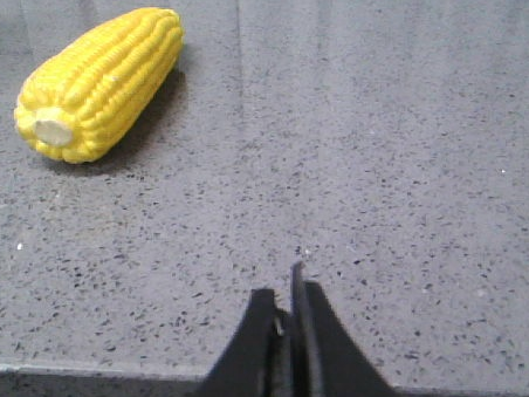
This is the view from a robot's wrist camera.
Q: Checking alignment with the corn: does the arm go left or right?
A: The lateral correction needed for the corn is to the left.
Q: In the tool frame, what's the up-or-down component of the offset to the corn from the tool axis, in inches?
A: In the eye-in-hand camera, the up/down gap between the gripper's aim and the corn is 0.4 inches up.
